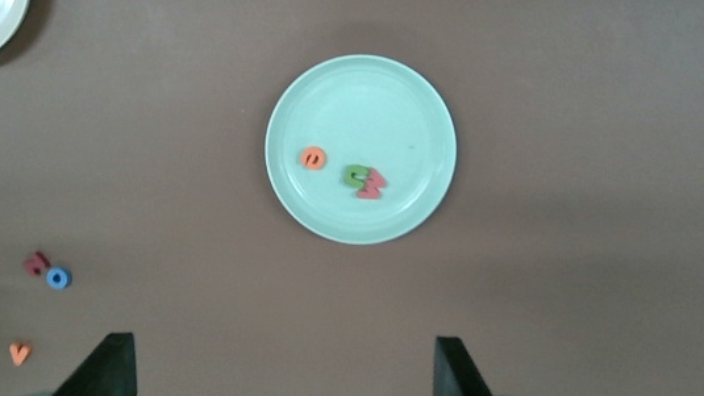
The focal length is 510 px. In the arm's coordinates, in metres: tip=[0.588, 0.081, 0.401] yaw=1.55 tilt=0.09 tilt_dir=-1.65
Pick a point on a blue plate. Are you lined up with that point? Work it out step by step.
Blue plate: at (365, 108)
Spot straight below the gripper: (341, 177)
Gap right in the picture ≈ 0.025 m
Gap up in the picture ≈ 0.075 m
Picture right, in the arm's axes = (cos(yaw), sin(yaw)) = (cos(1.55), sin(1.55)) = (0.021, 1.000)
Picture up, in the arm's axes = (-sin(yaw), cos(yaw)) = (-1.000, 0.021)
Move = gap right × picture right + gap up × picture up = 0.025 × (0.021, 1.000) + 0.075 × (-1.000, 0.021) = (-0.074, 0.027) m
New position = tip + move = (0.588, 0.081) + (-0.074, 0.027) = (0.514, 0.108) m
Length of the move = √((-0.074)² + 0.027²) = 0.079 m
Lined up (within 0.02 m)? 0.079 ≥ 0.02, so no
